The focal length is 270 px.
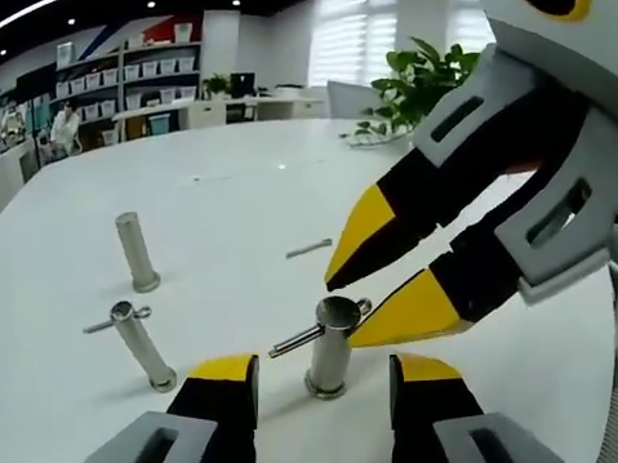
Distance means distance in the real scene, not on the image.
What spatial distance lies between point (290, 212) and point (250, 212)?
0.163ft

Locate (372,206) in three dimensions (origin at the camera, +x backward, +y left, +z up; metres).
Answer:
(-0.106, -0.025, 0.010)

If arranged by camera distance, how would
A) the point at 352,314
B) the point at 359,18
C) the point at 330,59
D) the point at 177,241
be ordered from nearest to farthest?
the point at 352,314 → the point at 177,241 → the point at 359,18 → the point at 330,59

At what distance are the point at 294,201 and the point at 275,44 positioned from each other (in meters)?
5.659

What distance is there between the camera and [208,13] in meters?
3.758

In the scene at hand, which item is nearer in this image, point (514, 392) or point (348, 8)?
point (514, 392)

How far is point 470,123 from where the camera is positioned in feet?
0.269

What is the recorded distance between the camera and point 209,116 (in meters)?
2.524

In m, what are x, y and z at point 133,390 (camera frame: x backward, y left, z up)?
(-0.122, 0.110, -0.097)

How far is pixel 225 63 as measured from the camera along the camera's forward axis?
14.425 ft

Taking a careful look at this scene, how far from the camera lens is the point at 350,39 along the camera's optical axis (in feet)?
9.985

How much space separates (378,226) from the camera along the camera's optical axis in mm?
102

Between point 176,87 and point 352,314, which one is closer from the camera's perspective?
point 352,314

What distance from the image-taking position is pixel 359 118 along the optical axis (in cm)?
133.6

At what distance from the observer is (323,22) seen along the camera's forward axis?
3.353 metres

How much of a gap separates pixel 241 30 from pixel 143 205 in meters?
5.696

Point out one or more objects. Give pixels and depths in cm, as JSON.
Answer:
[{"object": "bare pin", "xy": [133, 250], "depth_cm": 18.1}, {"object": "upright metal pin", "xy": [330, 354], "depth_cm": 11.6}, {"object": "loose cotter pin", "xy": [310, 248], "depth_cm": 27.0}]

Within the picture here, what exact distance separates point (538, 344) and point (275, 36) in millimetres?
6000
